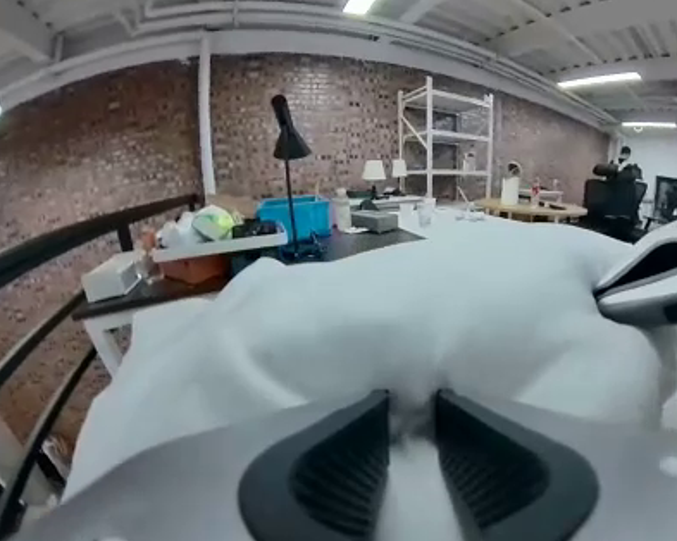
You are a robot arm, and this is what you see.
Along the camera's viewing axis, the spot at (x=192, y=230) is 2.4 feet out.
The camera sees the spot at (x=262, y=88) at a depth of 8.0 feet.
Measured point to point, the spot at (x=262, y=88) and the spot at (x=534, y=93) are 14.0 feet apart.
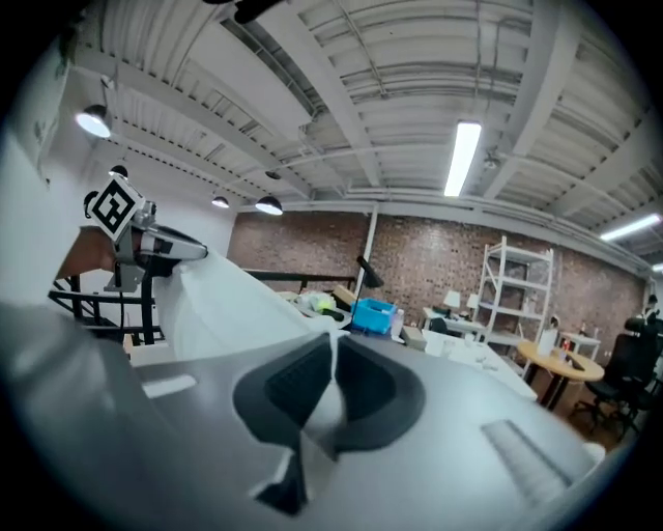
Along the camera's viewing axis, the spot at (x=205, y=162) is 9.7 feet out.
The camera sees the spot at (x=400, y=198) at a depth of 8.4 feet.
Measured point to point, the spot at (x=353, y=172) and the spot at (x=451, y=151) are 5.7 feet apart.
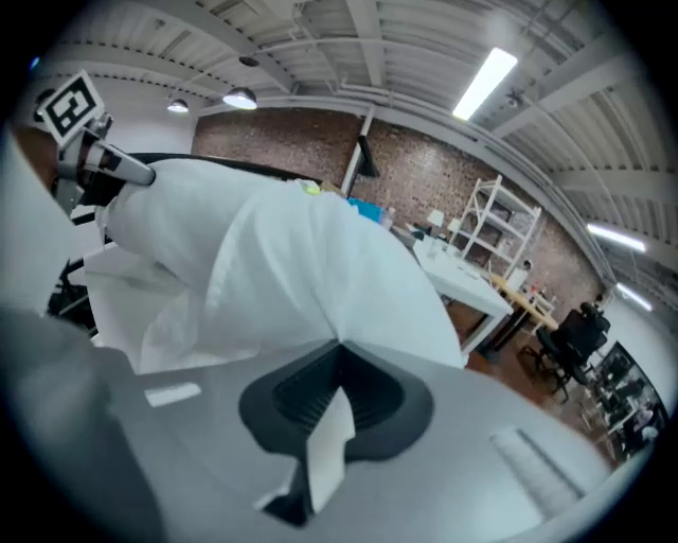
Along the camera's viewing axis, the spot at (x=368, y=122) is 7.1 feet out.
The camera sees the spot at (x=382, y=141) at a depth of 7.6 feet.
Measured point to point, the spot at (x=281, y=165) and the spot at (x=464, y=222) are 12.3 feet apart.
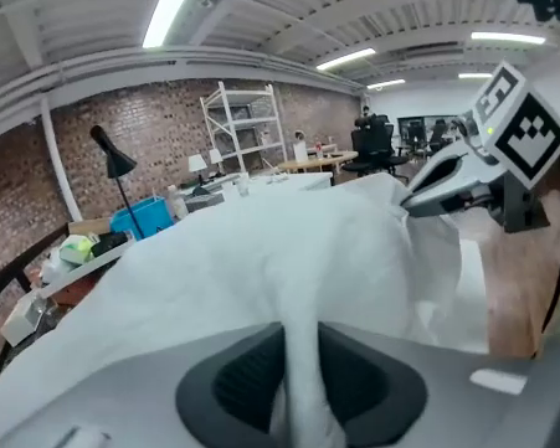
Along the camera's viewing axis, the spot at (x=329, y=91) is 16.0 feet out.
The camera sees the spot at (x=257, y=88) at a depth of 10.8 feet.
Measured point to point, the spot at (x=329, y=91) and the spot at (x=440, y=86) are 12.2 feet apart.
